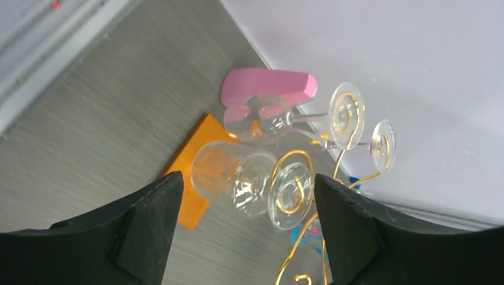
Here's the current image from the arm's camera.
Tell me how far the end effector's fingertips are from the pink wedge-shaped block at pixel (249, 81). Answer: Around 0.407 metres
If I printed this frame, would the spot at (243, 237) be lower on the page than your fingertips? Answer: Yes
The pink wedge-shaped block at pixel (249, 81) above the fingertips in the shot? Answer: Yes
